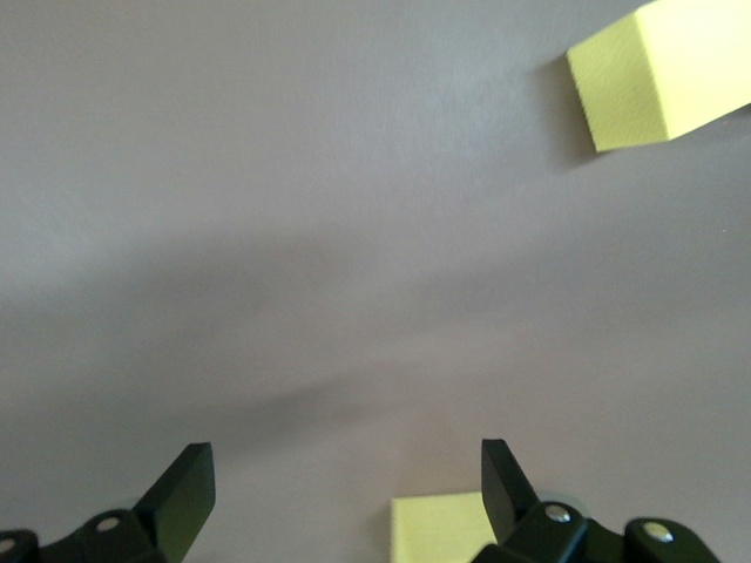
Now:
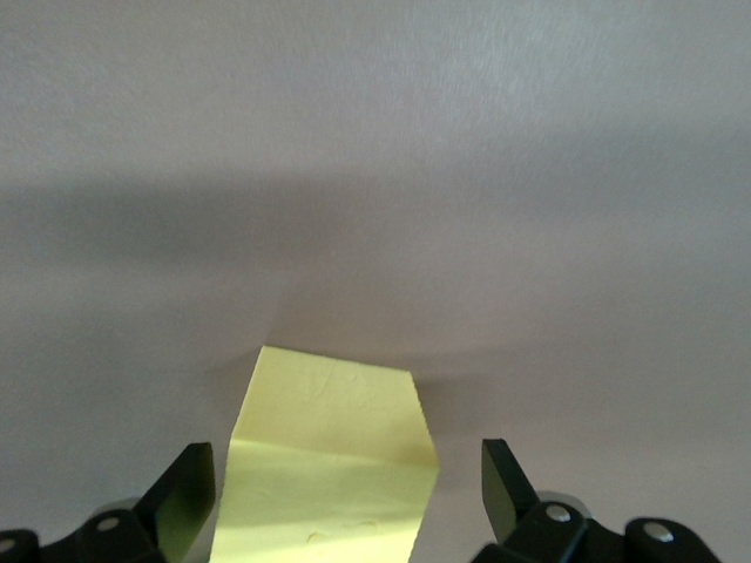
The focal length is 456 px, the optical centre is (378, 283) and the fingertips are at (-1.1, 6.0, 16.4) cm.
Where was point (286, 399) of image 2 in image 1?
[419, 536]
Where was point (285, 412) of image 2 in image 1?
[426, 544]
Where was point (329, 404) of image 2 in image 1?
[447, 532]
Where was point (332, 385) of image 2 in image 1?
[445, 517]
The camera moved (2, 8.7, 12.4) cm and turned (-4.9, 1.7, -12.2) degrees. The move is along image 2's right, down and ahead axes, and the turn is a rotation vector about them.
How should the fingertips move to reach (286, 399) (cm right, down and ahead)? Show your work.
Same point in image 1: (419, 536)
Lens distortion: small
Without the rotation = (419, 536) rotated by (4.9, -1.7, 12.2) degrees = (356, 489)
Shift in y = 489 - 399 = 90 px
Pixels from centre = 489 - 283 = 206 px
Depth = (focal length * move down - pixels from centre * move ahead) / shift = (456 * 8.7 - 206 * 12.4) / 90 = (3967.2 - 2554.4) / 90 = 1412.8 / 90 = 15.7 cm
Right of the camera = (x - centre x) * depth / focal length = (286 - 378) * 15.7 / 456 = -3.2 cm
Down from the camera = (y - centre y) * depth / focal length = (399 - 283) * 15.7 / 456 = 4.0 cm
From the fingertips = (right, down, depth) - fingertips = (-3.2, 4.0, 15.7) - (-1.1, 6.0, 16.4) = (-2.1, -2.0, -0.7) cm
Would closing now pinch that exact spot? no
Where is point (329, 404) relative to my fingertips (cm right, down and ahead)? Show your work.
Same point in image 1: (447, 532)
Lens distortion: small
Without the rotation = (447, 532) rotated by (4.9, -1.7, 12.2) degrees = (383, 490)
Shift in y = 490 - 404 = 86 px
Pixels from centre = 490 - 283 = 207 px
Depth = (focal length * move down - pixels from centre * move ahead) / shift = (456 * 8.7 - 207 * 12.4) / 86 = (3967.2 - 2566.8) / 86 = 1400.4 / 86 = 16.3 cm
Right of the camera = (x - centre x) * depth / focal length = (329 - 378) * 16.3 / 456 = -1.8 cm
Down from the camera = (y - centre y) * depth / focal length = (404 - 283) * 16.3 / 456 = 4.3 cm
From the fingertips = (right, down, depth) - fingertips = (-1.8, 4.3, 16.3) - (-1.1, 6.0, 16.4) = (-0.7, -1.7, -0.1) cm
Would closing now pinch that exact spot? maybe
